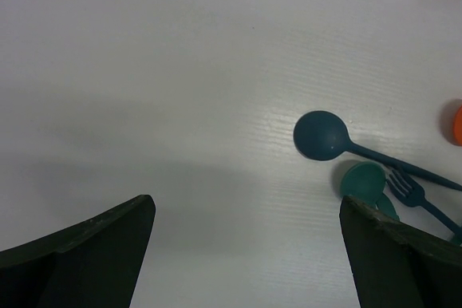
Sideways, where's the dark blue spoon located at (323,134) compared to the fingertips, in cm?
Right 6.0 centimeters

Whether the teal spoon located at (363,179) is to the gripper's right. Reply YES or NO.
YES

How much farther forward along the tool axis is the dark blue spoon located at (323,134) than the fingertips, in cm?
10.2 centimeters

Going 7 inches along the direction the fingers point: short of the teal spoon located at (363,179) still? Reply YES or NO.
NO

